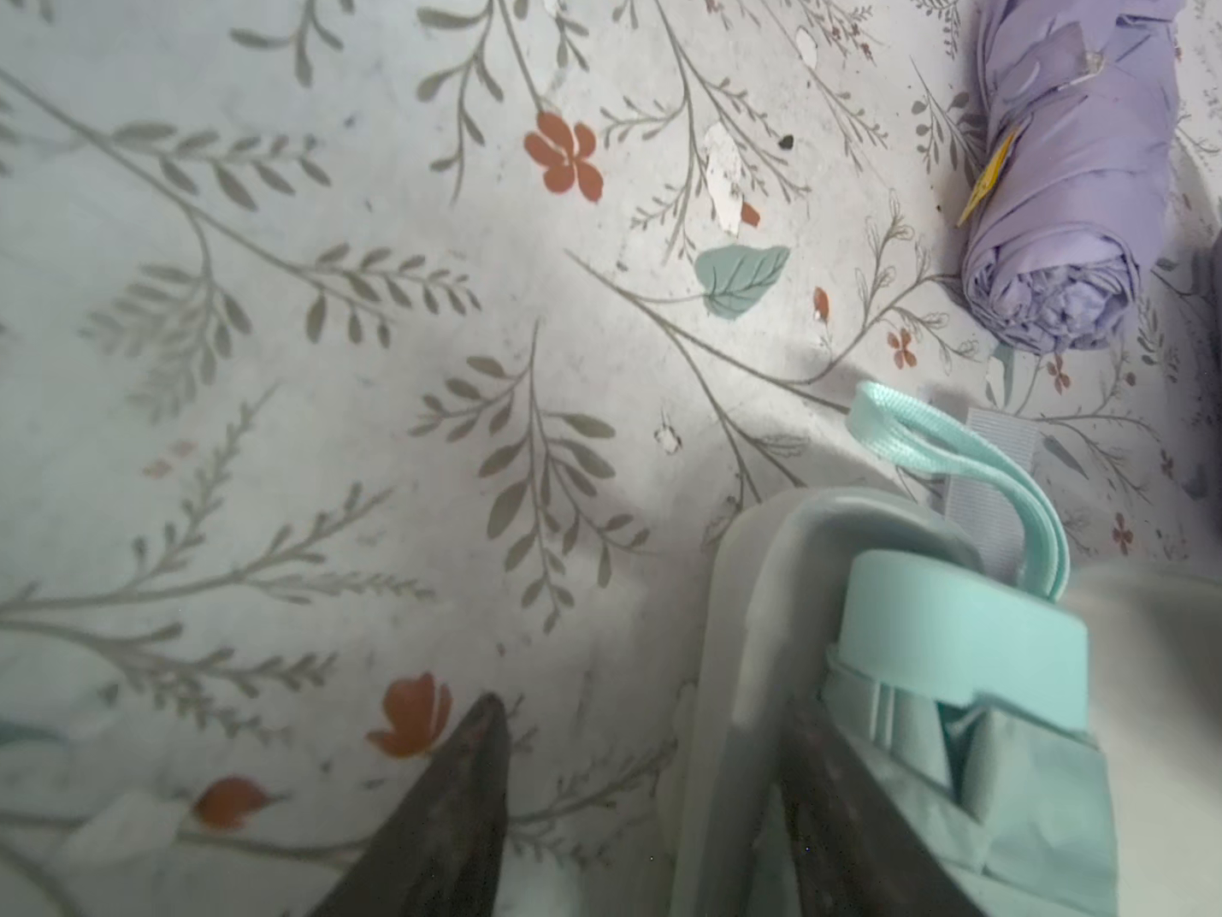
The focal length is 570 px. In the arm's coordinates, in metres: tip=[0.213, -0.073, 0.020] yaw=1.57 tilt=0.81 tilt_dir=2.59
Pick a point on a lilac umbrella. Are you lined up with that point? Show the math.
Lilac umbrella: pixel (1077, 49)
Where the gripper would land, going straight down: (635, 707)
Offset right in the picture ≈ 0.133 m
Offset up in the picture ≈ 0.160 m
Picture right, in the arm's axes = (cos(yaw), sin(yaw)) = (cos(1.57), sin(1.57)) = (0.001, 1.000)
Picture up, in the arm's axes = (-sin(yaw), cos(yaw)) = (-1.000, 0.001)
Move = offset right × picture right + offset up × picture up = 0.133 × (0.001, 1.000) + 0.160 × (-1.000, 0.001) = (-0.160, 0.133) m
Goal = tip + move = (0.213, -0.073) + (-0.160, 0.133) = (0.053, 0.060) m
Length of the move = √((-0.160)² + 0.133²) = 0.208 m
Lined up (within 0.02 m)? 0.208 ≥ 0.02, so no
